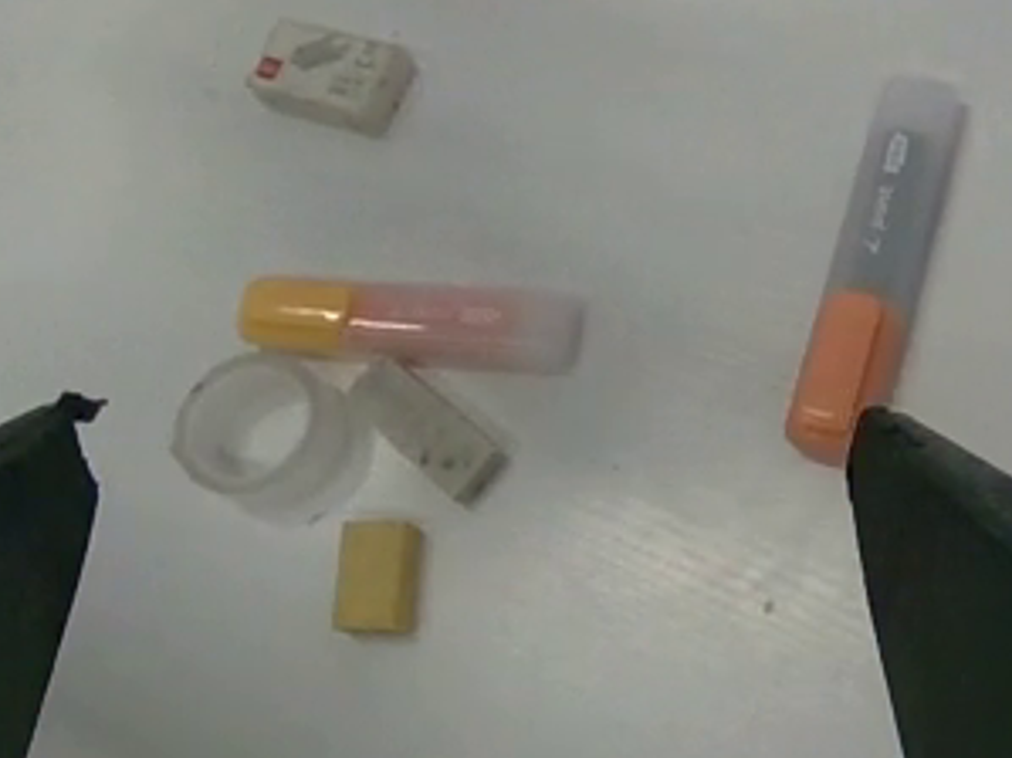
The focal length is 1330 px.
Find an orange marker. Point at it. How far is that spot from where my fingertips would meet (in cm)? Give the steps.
Where the fingertips would meet: pixel (464, 442), depth ~ 14.9 cm
Orange marker: pixel (861, 333), depth ~ 36.6 cm
Ahead = object depth - fingertip depth = 36.6 - 14.9 = 21.7 cm
Right of the fingertips ~ 10.1 cm
Down from the fingertips ~ -0.2 cm
Total distance = sqrt(ahead**2 + right**2 + down**2) = sqrt(21.7**2 + 10.1**2 + (-0.2)**2) = 23.9 cm
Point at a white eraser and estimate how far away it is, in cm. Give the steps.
Location: (319, 76)
Edges: (320, 119), (341, 33)
Size in the image = sqrt((341 - 320)**2 + (119 - 33)**2) = 89 px
Real size ~ 3.2 cm
Distance = focal length * real size / size in the image = 1330 * 3.2 / 89 = 47.8 cm
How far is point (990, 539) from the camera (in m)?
0.105
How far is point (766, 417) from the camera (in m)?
0.383
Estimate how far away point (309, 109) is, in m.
0.475
